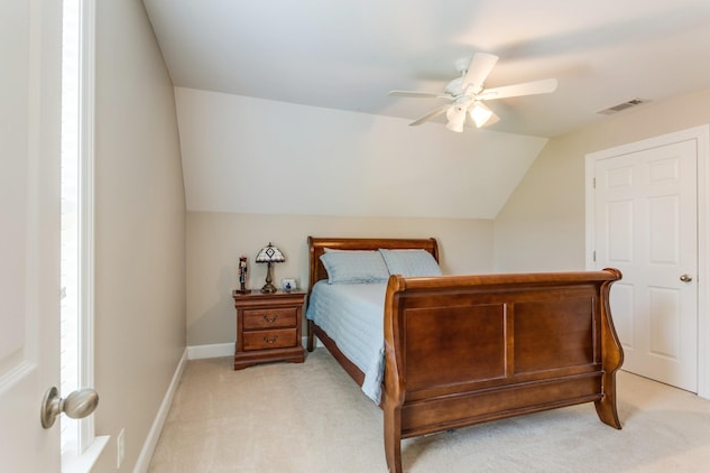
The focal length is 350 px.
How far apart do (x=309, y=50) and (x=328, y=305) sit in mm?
2091

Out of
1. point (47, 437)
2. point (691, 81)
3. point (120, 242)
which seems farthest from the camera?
point (691, 81)

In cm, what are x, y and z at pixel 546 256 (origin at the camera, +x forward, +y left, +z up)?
(407, -225, -23)

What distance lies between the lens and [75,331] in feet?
3.63

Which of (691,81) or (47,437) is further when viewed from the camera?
(691,81)

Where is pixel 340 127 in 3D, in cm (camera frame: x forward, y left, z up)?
(333, 14, 105)

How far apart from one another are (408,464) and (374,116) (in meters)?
2.80

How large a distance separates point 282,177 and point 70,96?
248cm

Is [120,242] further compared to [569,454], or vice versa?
[569,454]

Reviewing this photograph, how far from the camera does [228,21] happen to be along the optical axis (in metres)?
1.95

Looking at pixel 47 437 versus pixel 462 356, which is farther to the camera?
pixel 462 356

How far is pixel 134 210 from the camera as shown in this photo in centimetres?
164

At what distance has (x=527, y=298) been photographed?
81.1 inches

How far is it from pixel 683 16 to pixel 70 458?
3357 mm

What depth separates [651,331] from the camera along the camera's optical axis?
309cm

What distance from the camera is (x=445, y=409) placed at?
187 cm

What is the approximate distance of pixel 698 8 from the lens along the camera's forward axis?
1.81 metres

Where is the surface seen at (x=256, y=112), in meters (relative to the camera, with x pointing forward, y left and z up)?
(3.05, 0.87, 1.09)

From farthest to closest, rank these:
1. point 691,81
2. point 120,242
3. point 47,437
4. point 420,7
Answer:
point 691,81
point 420,7
point 120,242
point 47,437

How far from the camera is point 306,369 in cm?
321

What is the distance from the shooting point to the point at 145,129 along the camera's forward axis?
6.16 ft

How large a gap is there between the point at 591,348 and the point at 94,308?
2.67 m

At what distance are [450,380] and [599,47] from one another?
2232mm
